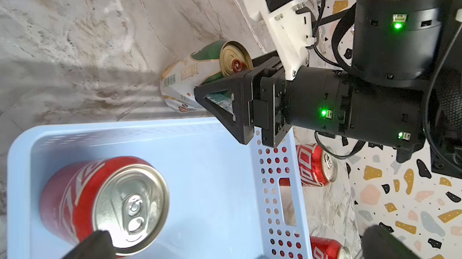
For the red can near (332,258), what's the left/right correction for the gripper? 13.9 cm to the right to line up with the red can near (332,258).
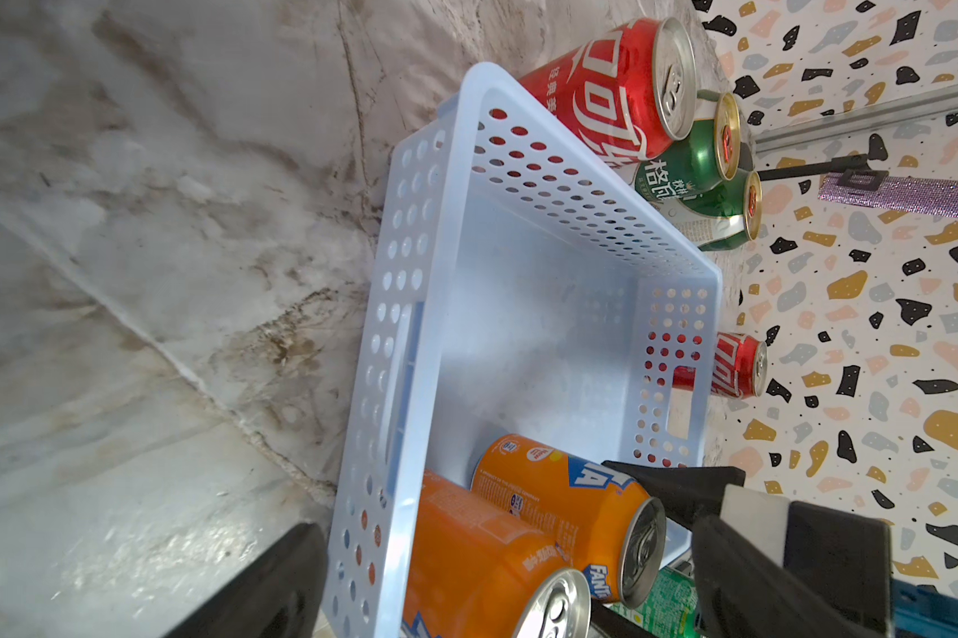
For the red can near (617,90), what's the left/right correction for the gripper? 5.5 cm to the right to line up with the red can near (617,90).
